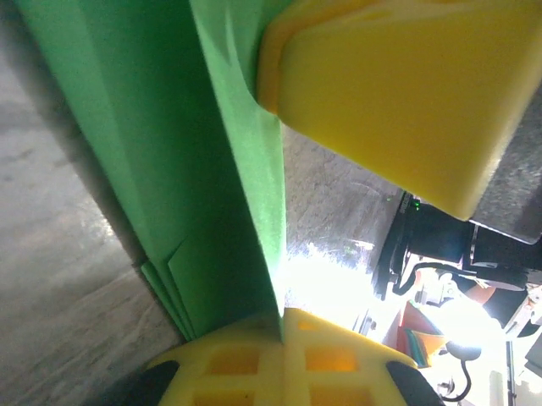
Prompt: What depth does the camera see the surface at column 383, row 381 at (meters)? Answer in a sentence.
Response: The surface at column 383, row 381 sits 0.057 meters from the camera.

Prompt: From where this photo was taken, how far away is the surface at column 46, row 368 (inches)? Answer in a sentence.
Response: The depth of the surface at column 46, row 368 is 1.8 inches.

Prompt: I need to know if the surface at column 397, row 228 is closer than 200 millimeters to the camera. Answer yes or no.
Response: no

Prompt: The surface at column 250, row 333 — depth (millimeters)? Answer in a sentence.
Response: Seen from the camera, the surface at column 250, row 333 lies at a depth of 75 millimeters.

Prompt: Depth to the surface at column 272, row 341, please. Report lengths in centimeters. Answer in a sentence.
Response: Measured from the camera, the surface at column 272, row 341 is 7.1 centimeters away.

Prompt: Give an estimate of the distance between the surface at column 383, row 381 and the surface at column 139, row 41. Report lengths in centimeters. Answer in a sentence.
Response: The distance from the surface at column 383, row 381 to the surface at column 139, row 41 is 6.6 centimeters.

